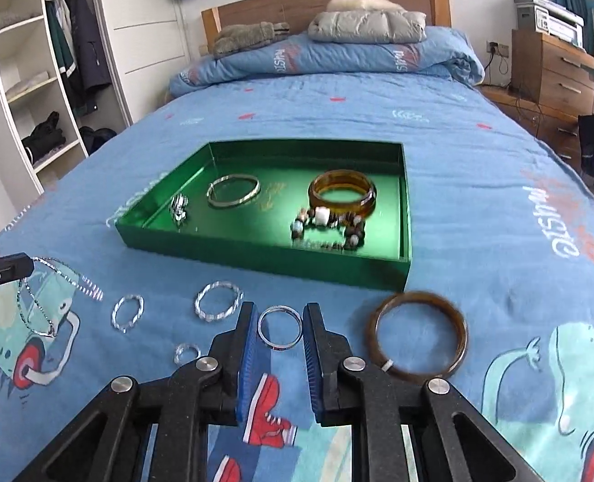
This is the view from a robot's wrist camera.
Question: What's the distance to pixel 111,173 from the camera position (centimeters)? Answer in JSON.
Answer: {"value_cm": 49.9}

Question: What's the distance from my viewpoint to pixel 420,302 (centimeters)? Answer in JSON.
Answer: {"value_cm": 19.5}

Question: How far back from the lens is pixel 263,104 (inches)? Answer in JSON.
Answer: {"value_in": 28.4}

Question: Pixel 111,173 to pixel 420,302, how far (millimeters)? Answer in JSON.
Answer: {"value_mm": 611}

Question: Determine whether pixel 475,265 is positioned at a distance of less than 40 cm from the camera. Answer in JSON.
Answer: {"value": true}

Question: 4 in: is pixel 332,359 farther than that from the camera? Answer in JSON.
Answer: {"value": false}

